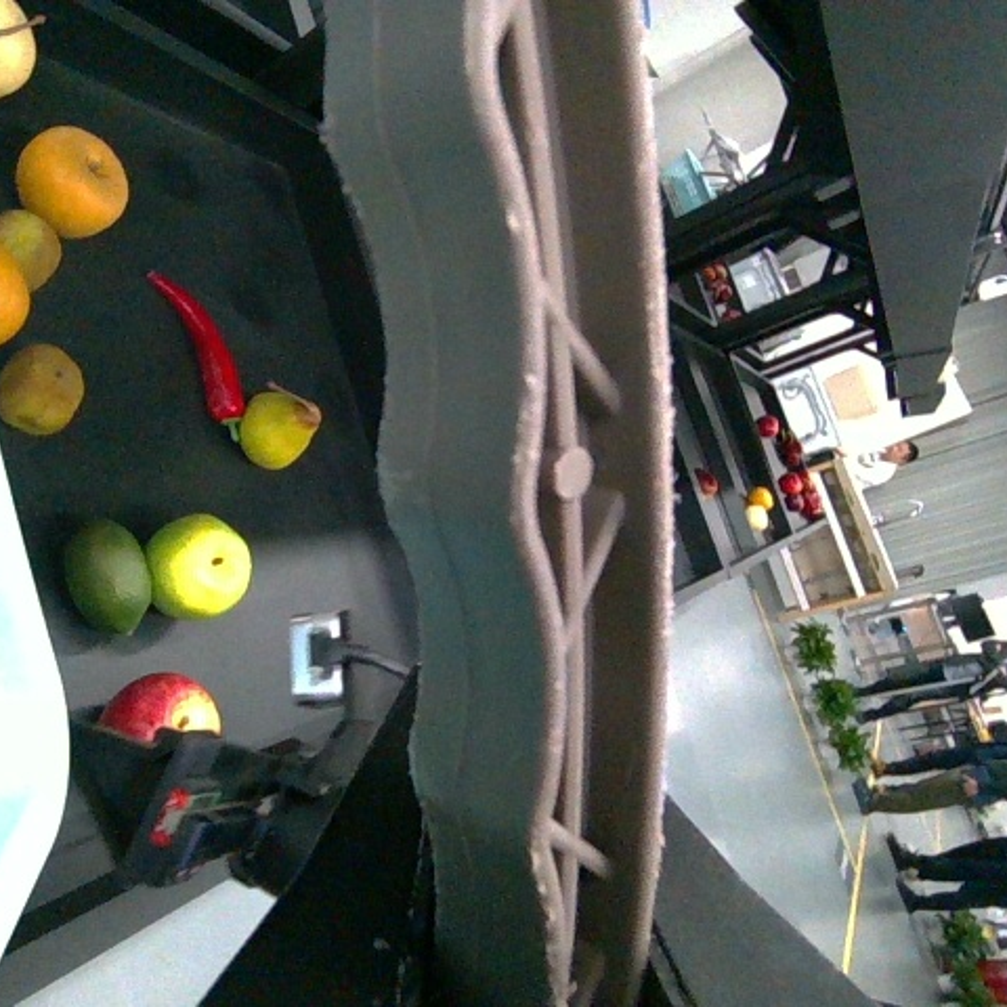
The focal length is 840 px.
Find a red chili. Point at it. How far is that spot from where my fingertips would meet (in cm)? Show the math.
Where the fingertips would meet: at (478, 687), depth ≈ 10.2 cm
Red chili: at (202, 347), depth ≈ 72.7 cm
Ahead = object depth - fingertip depth = 72.7 - 10.2 = 62.5 cm
Right of the fingertips ≈ -18.5 cm
Down from the fingertips ≈ -16.4 cm
Total distance = √(ahead² + right² + down²) = √(62.5² + (-18.5)² + (-16.4)²) = 67.2 cm
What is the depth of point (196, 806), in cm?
31.4
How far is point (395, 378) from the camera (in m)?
0.07
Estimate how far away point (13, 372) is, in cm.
54.4
